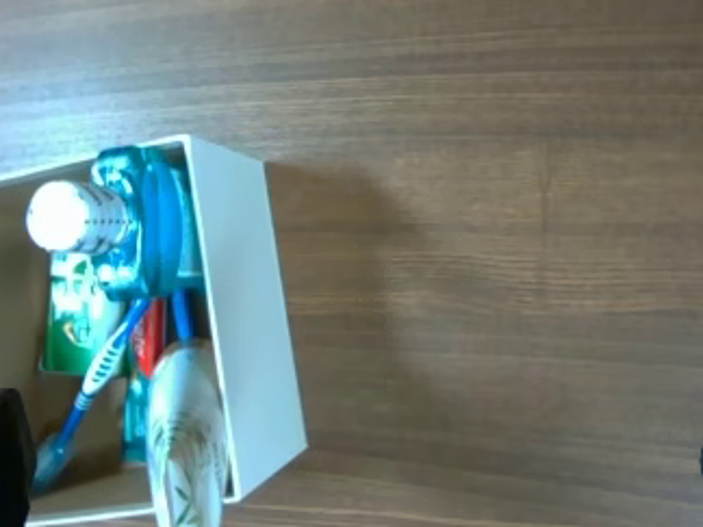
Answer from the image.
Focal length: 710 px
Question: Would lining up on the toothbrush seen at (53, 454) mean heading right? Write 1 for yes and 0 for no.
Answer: 0

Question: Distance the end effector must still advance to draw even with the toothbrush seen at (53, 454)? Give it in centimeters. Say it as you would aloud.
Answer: Twenty-six centimetres

